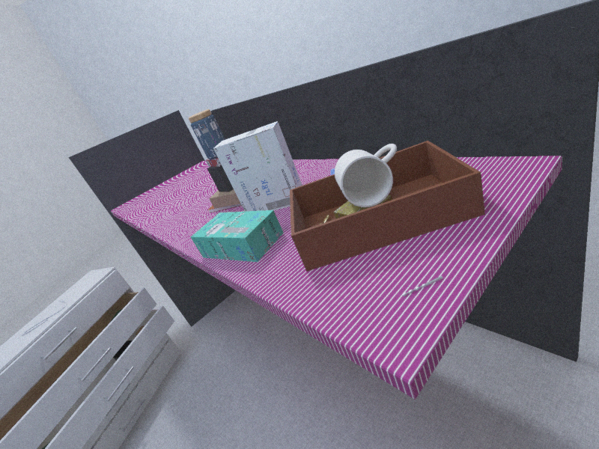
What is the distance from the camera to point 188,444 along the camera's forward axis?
1226mm

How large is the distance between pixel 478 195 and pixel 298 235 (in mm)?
284

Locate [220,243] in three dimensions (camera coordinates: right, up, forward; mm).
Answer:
(-162, -39, 656)

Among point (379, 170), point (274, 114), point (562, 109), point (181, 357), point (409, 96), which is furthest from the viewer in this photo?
point (181, 357)

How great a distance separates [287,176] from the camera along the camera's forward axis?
76.4cm

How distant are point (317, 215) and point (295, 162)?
0.450 metres

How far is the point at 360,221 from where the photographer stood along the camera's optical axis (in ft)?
1.652

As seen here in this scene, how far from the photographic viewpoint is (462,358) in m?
1.134

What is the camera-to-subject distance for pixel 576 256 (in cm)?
82.2

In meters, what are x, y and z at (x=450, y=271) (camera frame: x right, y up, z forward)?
(0.203, -0.063, 0.431)

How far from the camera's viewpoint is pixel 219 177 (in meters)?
0.911

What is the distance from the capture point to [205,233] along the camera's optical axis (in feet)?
2.261

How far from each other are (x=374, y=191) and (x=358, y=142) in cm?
56.8

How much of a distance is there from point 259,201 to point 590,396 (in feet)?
3.563

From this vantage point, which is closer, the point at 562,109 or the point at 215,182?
the point at 562,109

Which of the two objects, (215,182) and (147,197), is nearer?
(215,182)

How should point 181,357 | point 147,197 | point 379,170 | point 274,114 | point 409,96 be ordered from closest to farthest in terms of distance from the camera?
point 379,170, point 409,96, point 274,114, point 147,197, point 181,357

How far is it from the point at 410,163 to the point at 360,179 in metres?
0.114

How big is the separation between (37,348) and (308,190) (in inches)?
44.92

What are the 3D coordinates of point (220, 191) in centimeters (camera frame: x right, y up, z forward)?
(-23.5, 9.9, 95.4)

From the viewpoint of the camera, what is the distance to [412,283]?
436 mm

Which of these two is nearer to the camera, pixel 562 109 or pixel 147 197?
pixel 562 109

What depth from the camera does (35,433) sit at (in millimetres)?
999
